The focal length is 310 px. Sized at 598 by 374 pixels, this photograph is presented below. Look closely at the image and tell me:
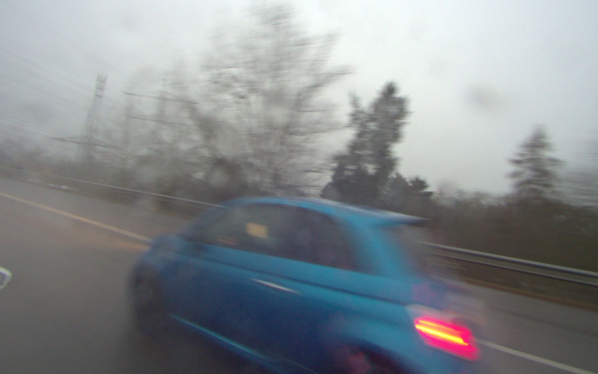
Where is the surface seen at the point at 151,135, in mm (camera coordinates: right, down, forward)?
(-13915, -5341, 28675)

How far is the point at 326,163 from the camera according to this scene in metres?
27.4

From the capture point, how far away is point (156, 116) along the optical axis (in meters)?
22.2

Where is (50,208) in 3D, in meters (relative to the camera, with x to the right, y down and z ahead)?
(-8.71, 0.43, 10.71)

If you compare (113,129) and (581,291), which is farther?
(113,129)

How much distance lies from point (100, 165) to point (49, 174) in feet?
12.7

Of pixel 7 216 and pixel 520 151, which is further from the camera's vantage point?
pixel 520 151

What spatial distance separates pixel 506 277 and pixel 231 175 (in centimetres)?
1589

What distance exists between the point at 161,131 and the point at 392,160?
80.5ft

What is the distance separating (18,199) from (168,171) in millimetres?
10815

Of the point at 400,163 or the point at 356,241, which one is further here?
the point at 400,163

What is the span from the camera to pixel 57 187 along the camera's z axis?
20092mm

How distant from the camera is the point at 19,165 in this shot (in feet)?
98.4

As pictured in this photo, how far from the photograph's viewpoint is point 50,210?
1026 centimetres

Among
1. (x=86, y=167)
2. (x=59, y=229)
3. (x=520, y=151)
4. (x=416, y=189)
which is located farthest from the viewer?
(x=416, y=189)

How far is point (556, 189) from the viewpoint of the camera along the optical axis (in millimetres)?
10124

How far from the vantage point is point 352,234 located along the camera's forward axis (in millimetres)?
2027

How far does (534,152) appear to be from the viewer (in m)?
34.6

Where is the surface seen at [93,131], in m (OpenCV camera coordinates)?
(-17.47, -5.16, 25.98)

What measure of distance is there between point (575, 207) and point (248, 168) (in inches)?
658

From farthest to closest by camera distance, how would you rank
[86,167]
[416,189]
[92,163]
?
[416,189] → [86,167] → [92,163]

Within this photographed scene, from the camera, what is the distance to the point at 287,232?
2.29 meters

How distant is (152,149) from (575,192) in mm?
26724
